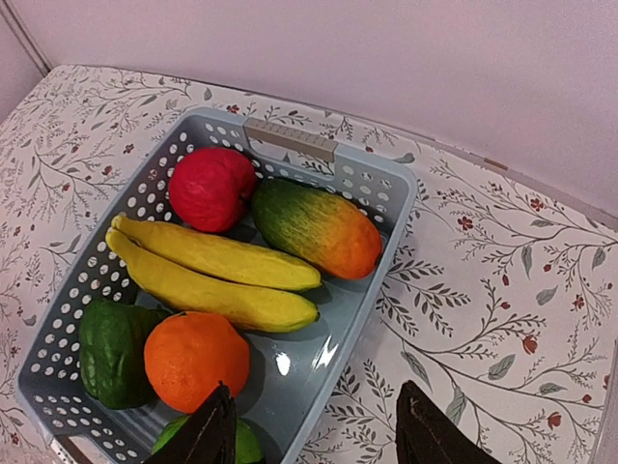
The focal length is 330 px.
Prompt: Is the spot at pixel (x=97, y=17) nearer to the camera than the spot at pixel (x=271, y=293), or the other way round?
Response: the spot at pixel (x=271, y=293)

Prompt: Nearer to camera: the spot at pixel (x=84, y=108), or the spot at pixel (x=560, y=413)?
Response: the spot at pixel (x=560, y=413)

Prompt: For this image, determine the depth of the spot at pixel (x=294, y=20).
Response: 29.1 cm

